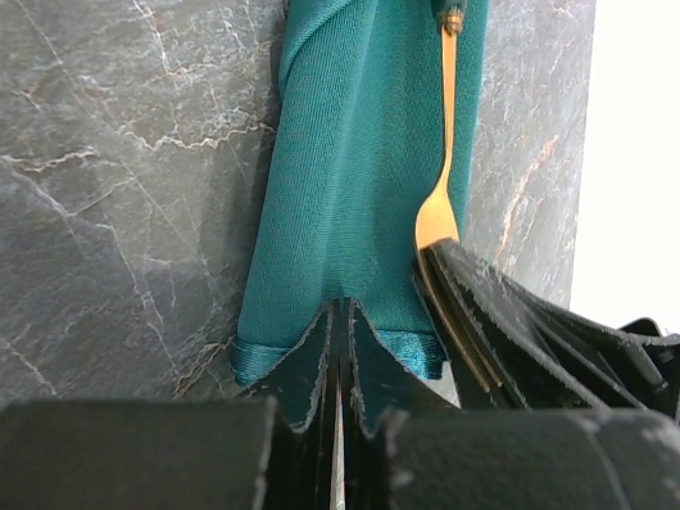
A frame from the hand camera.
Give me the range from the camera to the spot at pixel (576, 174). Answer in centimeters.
40.8 centimeters
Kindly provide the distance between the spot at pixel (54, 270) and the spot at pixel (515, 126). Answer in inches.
9.6 inches
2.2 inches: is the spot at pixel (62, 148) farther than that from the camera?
yes
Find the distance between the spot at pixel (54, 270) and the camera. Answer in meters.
0.091 meters
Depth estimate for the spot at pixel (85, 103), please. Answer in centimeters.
9.1 centimeters
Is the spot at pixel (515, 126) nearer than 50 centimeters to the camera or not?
yes
